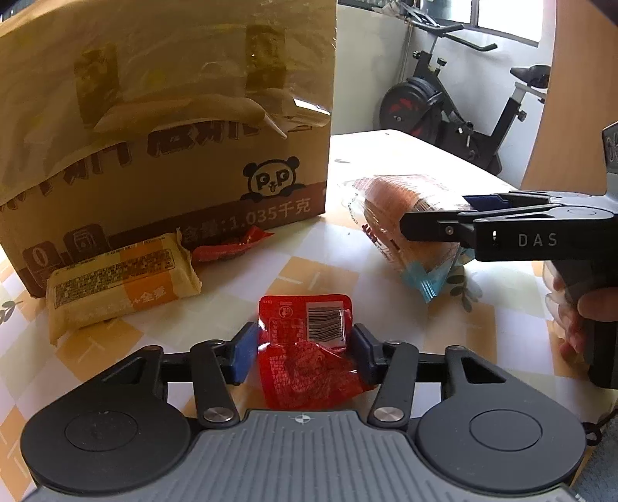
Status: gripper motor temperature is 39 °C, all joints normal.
- is the spot at (x=262, y=205) further away than 13 inches from cam
Reply YES or NO.
- NO.
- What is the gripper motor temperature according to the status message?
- 39 °C
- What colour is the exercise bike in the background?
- The exercise bike is black.
- Assess if the spot at (x=508, y=401) is at a larger distance from the camera than the spot at (x=266, y=42). Reply YES or NO.
- NO.
- How far does the red packet seen at (x=309, y=347) lie from the point of view of this shot? Roughly is fine. Use a full sentence.
- The range from the camera to the red packet seen at (x=309, y=347) is 5 inches.
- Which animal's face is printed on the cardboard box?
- A panda's face is printed on the box.
- Is the spot at (x=251, y=286) further back in the scene than the cardboard box seen at (x=166, y=127)? Reply YES or NO.
- YES.
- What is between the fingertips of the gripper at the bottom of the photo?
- A small, shiny red packet is between the fingertips.
